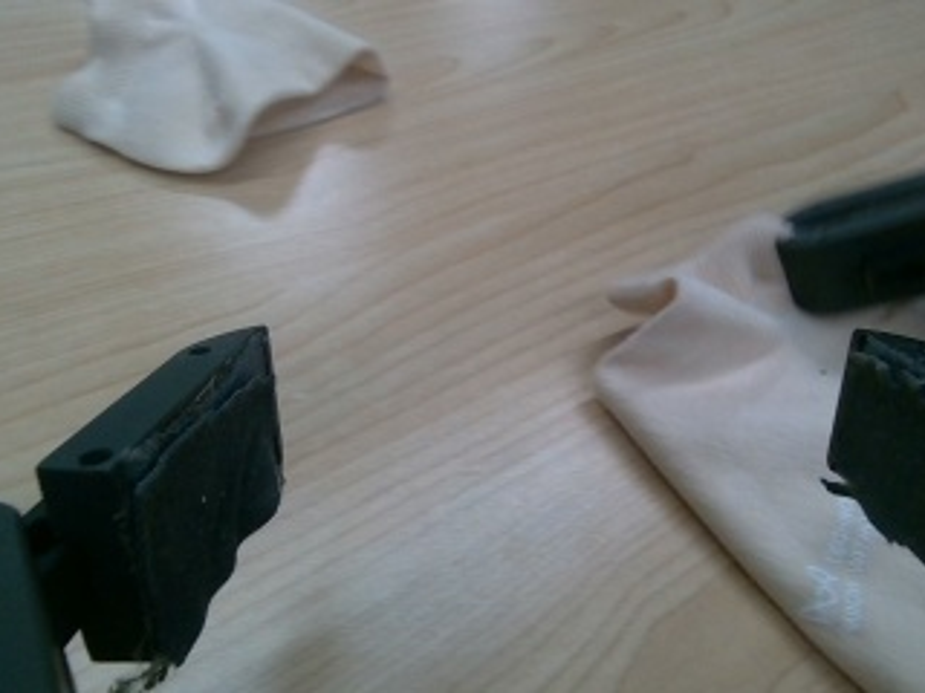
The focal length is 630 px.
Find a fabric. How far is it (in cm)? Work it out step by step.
Position in the image: (209, 73)
Edge pixels: (62, 86), (383, 86)
Size in the image = 383 - 62 = 321 px
True size ≈ 10.6 cm
Distance = focal length * true size / size in the image = 630 * 10.6 / 321 = 20.8 cm
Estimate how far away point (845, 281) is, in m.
0.165
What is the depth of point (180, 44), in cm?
20.2
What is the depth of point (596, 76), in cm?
26.6
